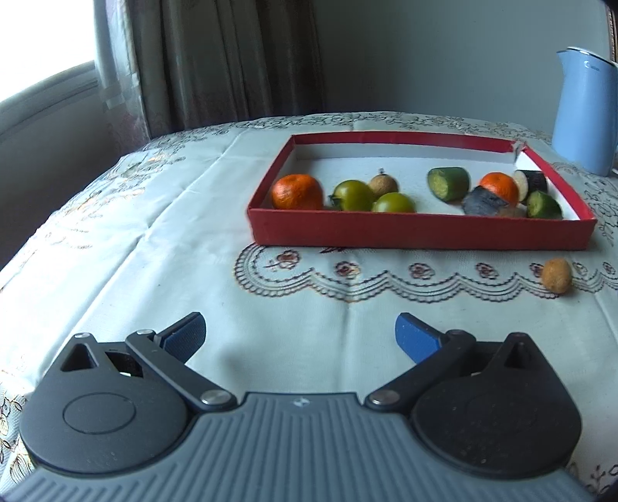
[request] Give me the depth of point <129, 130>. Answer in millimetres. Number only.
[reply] 636
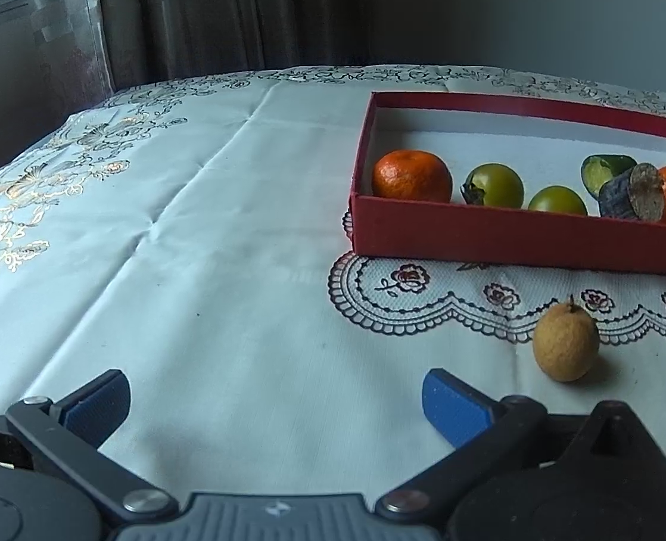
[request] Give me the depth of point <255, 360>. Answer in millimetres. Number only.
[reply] 175
